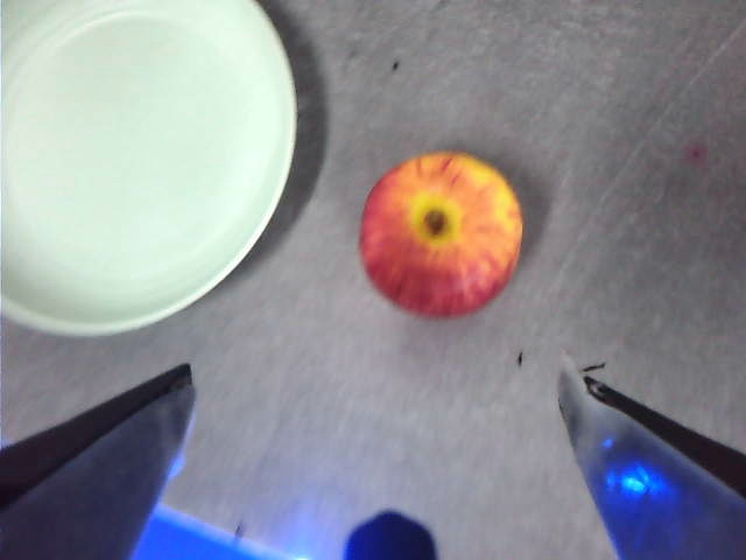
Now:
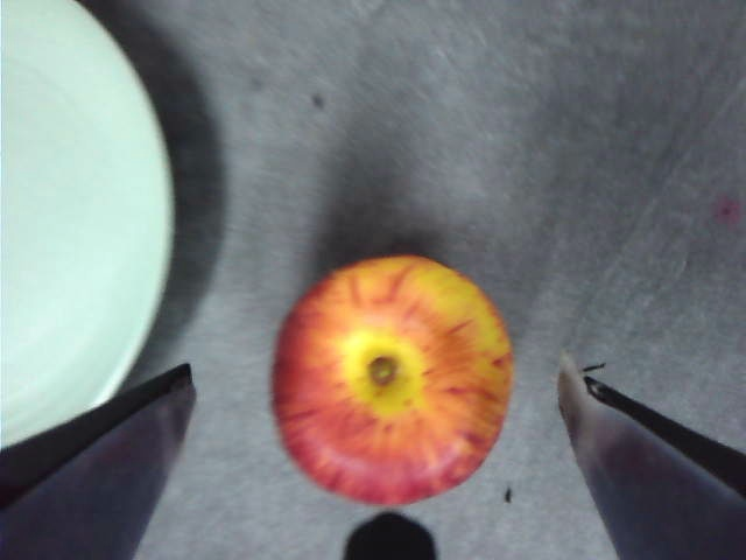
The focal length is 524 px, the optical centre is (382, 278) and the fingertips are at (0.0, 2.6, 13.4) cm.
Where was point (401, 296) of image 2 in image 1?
[449, 170]
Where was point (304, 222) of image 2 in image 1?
[381, 151]
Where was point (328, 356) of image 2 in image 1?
[399, 207]
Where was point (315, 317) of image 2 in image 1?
[391, 184]
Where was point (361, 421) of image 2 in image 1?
[419, 249]
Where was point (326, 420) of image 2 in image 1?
[396, 248]
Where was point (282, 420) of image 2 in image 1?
[366, 250]
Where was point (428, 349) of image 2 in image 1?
[464, 202]
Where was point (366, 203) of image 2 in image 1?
[426, 138]
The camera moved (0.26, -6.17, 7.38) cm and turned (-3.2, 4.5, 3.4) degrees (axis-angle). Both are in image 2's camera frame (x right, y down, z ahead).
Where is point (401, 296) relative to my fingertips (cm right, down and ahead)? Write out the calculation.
Match in image 1: (449, 170)
Lens distortion: small
Without the rotation = (449, 170) rotated by (3.2, -4.5, -3.4) degrees = (401, 137)
Parallax in y = 137 - 296 = -159 px
Pixels from centre = 137 - 278 = -141 px
Depth = (focal length * move down - pixels from centre * move ahead) / parallax = (524 * (-6.17) - (-141) * 7.38) / (-159) = (-3233.08 - (-1040.58)) / (-159) = -2192.5 / (-159) = 13.8 cm
Right of the camera = (x - centre x) * depth / focal length = (401 - 382) * 13.8 / 524 = 0.5 cm
Down from the camera = (y - centre y) * depth / focal length = (296 - 278) * 13.8 / 524 = 0.5 cm
Offset = (right, down, depth) - fingertips = (0.5, 0.5, 13.8) - (0.0, 2.6, 13.4) = (0.5, -2.1, 0.4) cm
Would the fingertips close on that exact spot? no
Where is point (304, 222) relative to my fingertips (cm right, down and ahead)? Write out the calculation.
Match in image 1: (381, 151)
Lens distortion: small
Without the rotation = (381, 151) rotated by (3.2, -4.5, -3.4) degrees = (331, 121)
Parallax in y = 121 - 222 = -101 px
Pixels from centre = 121 - 278 = -157 px
Depth = (focal length * move down - pixels from centre * move ahead) / parallax = (524 * (-6.17) - (-157) * 7.38) / (-101) = (-3233.08 - (-1158.66)) / (-101) = -2074.42 / (-101) = 20.5 cm
Right of the camera = (x - centre x) * depth / focal length = (304 - 382) * 20.5 / 524 = -3.1 cm
Down from the camera = (y - centre y) * depth / focal length = (222 - 278) * 20.5 / 524 = -2.2 cm
Offset = (right, down, depth) - fingertips = (-3.1, -2.2, 20.5) - (0.0, 2.6, 13.4) = (-3.1, -4.8, 7.1) cm
Would the fingertips close on that exact spot? no
